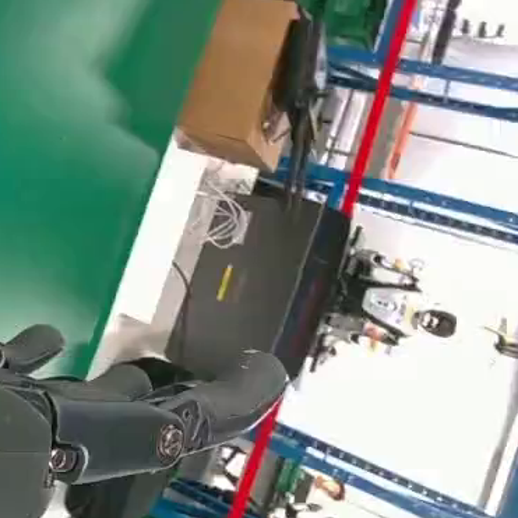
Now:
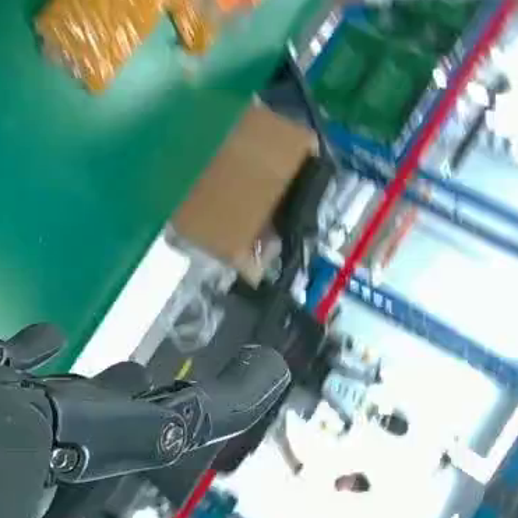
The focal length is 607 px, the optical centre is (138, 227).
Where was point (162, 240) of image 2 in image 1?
[174, 147]
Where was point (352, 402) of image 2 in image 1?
[394, 316]
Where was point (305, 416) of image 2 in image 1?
[352, 339]
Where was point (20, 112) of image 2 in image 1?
[17, 3]
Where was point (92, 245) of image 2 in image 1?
[112, 149]
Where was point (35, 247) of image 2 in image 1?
[61, 150]
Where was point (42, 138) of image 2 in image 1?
[43, 32]
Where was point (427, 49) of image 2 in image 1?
out of view
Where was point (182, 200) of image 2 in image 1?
[183, 101]
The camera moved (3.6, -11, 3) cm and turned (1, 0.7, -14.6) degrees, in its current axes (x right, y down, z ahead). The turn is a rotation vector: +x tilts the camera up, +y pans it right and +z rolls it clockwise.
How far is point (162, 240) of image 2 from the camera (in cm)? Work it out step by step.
In image 1: (174, 147)
Lens distortion: small
Without the rotation = (174, 147) rotated by (-1, -0.7, 14.6) degrees = (184, 168)
Shift in y = 168 - 240 = -72 px
Pixels from centre = 168 - 227 = -59 px
Depth = (focal length · move down - pixels from centre · move ahead) / shift = (607 · (-11) - (-59) · 3) / (-72) = (-6677 - (-177)) / (-72) = -6500 / (-72) = 90.3 cm
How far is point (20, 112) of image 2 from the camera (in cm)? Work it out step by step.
In image 1: (17, 3)
Lens distortion: small
Without the rotation = (17, 3) rotated by (-1, -0.7, 14.6) degrees = (69, -10)
Shift in y = -10 - 112 = -122 px
Pixels from centre = -10 - 227 = -237 px
Depth = (focal length · move down - pixels from centre · move ahead) / shift = (607 · (-11) - (-237) · 3) / (-122) = (-6677 - (-711)) / (-122) = -5966 / (-122) = 48.9 cm
